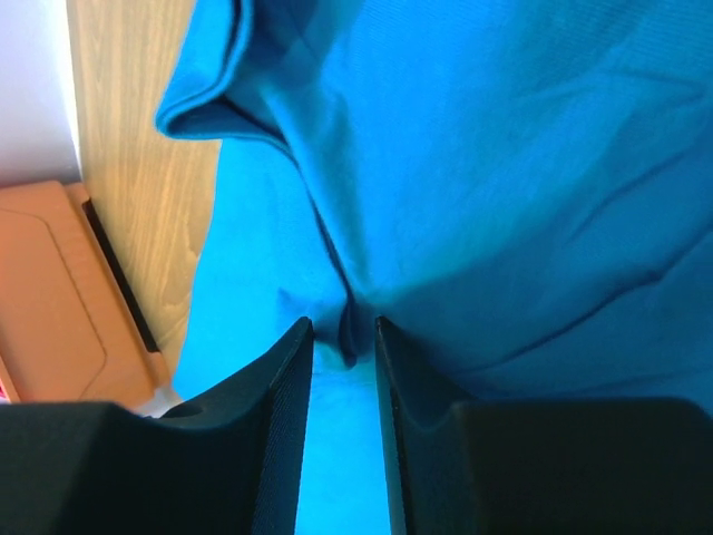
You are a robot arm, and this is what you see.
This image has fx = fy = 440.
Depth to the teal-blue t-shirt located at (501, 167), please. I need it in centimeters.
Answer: 9.6
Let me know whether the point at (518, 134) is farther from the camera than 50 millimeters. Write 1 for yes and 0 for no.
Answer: 1
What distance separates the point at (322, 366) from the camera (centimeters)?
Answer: 19.4
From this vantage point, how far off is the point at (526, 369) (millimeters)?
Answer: 112
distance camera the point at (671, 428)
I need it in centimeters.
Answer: 3.2
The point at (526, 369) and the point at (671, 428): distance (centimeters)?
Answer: 8.3
